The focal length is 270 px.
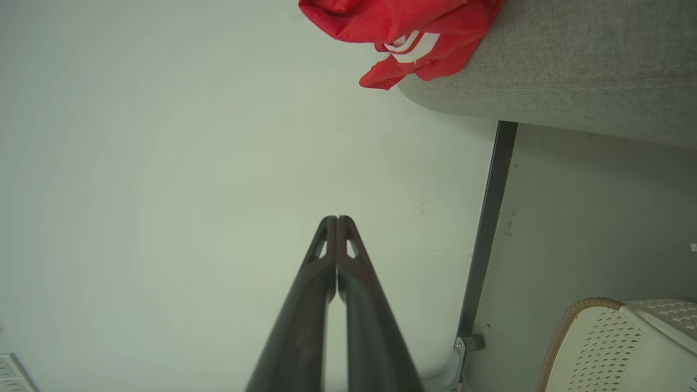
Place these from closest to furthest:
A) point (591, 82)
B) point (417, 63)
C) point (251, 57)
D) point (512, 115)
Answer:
point (591, 82) → point (417, 63) → point (512, 115) → point (251, 57)

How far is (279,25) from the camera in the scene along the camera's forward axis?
454 millimetres

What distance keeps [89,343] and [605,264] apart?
1.174m

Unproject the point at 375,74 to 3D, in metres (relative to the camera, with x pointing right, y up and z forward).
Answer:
(0.026, 0.143, 0.269)

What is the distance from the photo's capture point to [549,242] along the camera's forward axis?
54.8 cm

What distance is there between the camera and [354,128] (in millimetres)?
549

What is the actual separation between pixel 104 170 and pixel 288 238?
1.269 ft

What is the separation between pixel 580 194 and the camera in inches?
18.57

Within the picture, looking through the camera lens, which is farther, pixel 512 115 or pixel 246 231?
pixel 246 231

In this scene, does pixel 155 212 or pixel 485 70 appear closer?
pixel 485 70

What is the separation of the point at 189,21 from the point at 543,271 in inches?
32.49

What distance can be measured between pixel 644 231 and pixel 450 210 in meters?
0.347

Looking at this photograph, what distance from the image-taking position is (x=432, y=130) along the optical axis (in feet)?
1.875

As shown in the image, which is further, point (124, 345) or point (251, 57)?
point (124, 345)

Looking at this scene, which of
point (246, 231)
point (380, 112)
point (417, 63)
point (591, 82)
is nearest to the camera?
point (591, 82)

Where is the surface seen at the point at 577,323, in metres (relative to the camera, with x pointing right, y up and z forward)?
(0.313, -0.148, 0.356)

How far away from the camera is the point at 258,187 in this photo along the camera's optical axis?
0.579 m

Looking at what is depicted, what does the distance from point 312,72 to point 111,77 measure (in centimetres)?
34.9

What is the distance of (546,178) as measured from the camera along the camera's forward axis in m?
0.539

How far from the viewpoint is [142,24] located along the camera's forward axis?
42.0cm

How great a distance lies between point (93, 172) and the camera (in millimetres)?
502

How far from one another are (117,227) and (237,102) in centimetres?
37.8

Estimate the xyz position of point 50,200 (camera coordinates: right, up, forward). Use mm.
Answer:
(-599, 31, 504)
